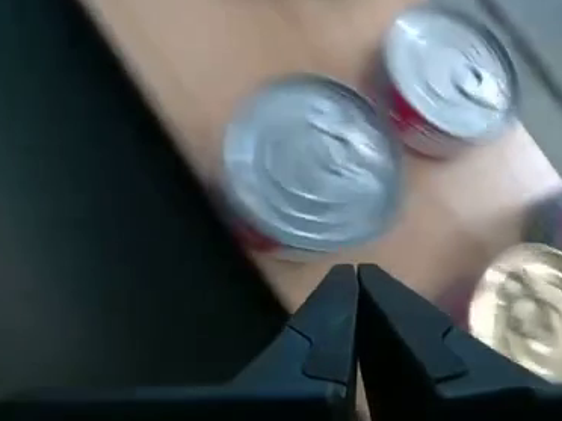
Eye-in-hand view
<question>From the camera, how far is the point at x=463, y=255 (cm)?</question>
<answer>27.1 cm</answer>
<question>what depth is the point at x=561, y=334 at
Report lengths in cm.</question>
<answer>22.2 cm</answer>
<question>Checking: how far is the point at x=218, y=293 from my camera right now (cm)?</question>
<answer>26.8 cm</answer>
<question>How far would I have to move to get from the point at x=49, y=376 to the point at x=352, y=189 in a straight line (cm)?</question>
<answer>16.5 cm</answer>
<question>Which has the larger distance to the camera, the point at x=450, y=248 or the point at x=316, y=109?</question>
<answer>The point at x=450, y=248</answer>
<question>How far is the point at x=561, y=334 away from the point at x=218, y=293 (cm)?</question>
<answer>17.2 cm</answer>
